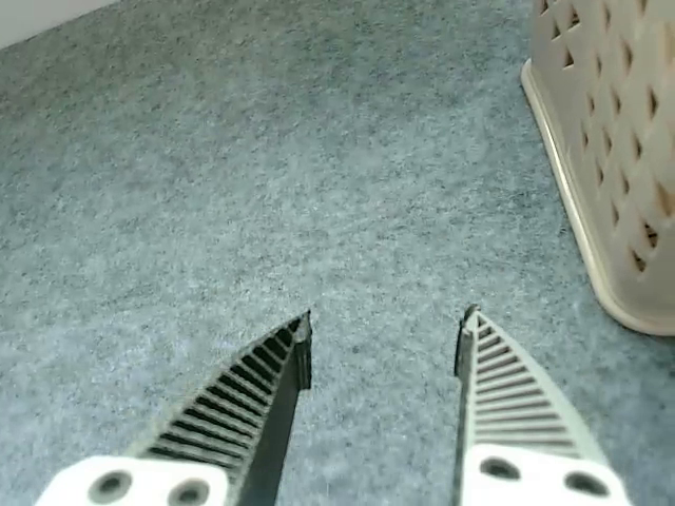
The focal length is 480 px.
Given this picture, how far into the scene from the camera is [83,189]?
0.285 m

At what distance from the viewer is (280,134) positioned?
25.7cm

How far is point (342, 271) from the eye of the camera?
0.204 metres

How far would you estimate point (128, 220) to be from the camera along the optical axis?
25.9 cm

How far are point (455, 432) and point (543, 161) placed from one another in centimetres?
11.6

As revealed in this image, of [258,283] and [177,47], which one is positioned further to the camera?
[177,47]

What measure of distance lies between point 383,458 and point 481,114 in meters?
0.156

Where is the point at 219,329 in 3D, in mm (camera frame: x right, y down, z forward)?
(-51, 34, 208)

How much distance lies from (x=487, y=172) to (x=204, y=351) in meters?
0.145

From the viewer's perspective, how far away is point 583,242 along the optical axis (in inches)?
6.79

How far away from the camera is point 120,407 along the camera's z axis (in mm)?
204

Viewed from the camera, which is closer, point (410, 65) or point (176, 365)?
point (176, 365)

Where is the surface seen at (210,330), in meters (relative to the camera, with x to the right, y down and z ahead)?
(-0.055, 0.034, 0.209)

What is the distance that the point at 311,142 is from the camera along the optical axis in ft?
0.809

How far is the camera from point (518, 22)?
24.6 centimetres

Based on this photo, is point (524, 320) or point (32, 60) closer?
point (524, 320)

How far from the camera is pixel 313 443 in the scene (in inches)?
6.78

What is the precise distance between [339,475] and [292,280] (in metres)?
0.081

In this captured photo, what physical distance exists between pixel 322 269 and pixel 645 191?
0.405ft

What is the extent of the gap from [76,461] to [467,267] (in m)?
0.179

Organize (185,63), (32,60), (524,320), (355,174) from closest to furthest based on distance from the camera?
1. (524,320)
2. (355,174)
3. (185,63)
4. (32,60)

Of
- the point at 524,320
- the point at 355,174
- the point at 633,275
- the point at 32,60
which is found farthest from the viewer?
the point at 32,60

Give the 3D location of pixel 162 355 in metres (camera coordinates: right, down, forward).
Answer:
(-0.076, 0.046, 0.210)
